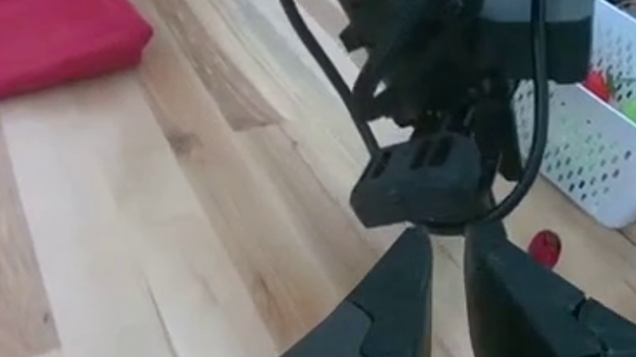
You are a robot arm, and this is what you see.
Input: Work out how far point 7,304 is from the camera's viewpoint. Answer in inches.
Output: 11.4 inches.
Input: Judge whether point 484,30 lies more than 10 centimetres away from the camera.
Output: Yes.
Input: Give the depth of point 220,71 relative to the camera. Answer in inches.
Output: 17.7 inches.
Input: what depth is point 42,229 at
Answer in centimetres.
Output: 32.4 centimetres.
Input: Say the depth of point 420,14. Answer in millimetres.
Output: 247 millimetres.
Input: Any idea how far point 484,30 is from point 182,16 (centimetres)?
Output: 32.1 centimetres.
